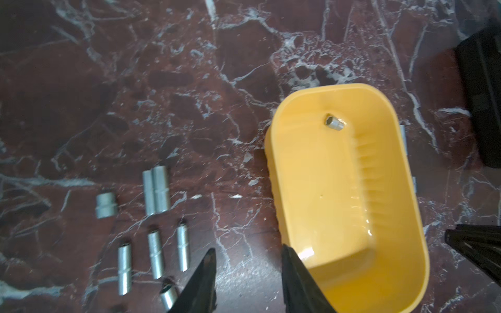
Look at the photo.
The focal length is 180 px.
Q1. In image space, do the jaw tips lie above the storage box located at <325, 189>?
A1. no

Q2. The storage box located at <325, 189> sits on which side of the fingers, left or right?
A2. right

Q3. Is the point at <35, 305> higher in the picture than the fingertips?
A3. no

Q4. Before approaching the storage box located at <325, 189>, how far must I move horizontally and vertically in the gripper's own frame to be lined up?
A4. right: 10.7 cm and down: 6.5 cm

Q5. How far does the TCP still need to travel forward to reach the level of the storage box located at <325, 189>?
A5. roughly 14.1 cm

